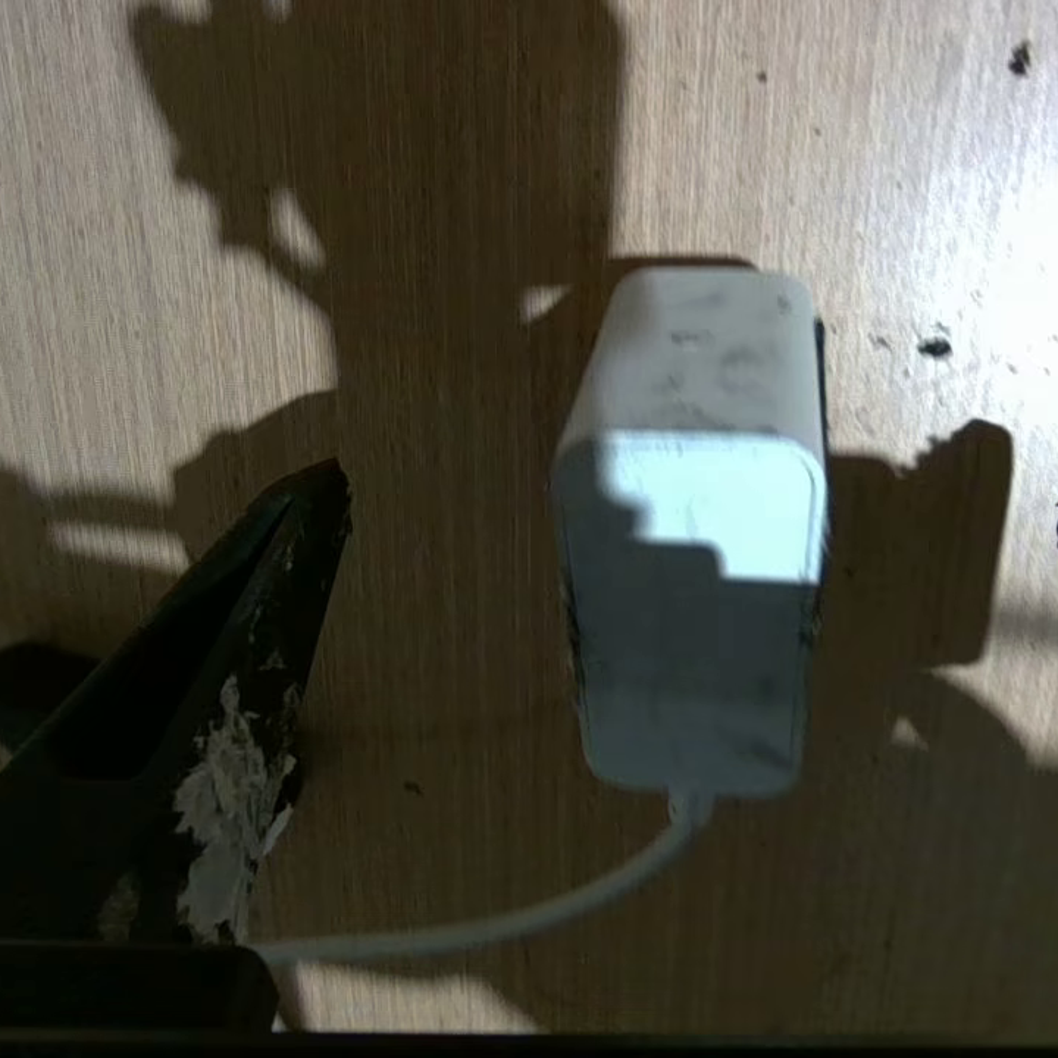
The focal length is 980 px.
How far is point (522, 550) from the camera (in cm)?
17.5
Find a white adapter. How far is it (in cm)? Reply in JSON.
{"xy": [692, 443], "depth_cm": 10.8}
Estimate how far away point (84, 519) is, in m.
0.19
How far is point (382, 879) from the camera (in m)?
0.20
